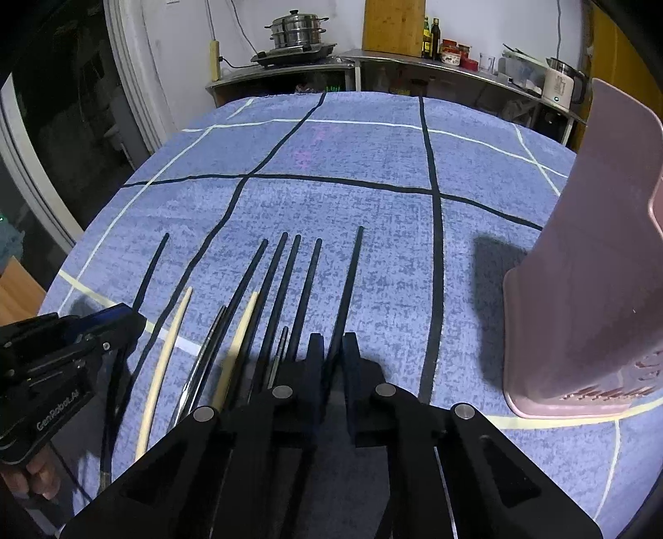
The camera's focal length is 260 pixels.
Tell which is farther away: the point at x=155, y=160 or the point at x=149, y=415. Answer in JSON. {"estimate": "point at x=155, y=160"}
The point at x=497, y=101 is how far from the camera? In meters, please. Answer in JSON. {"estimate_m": 0.881}
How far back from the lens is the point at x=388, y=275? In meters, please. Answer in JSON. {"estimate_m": 0.145}
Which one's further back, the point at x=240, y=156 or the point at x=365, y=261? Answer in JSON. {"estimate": "point at x=240, y=156"}
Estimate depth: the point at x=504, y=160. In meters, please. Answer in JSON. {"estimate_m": 0.223}
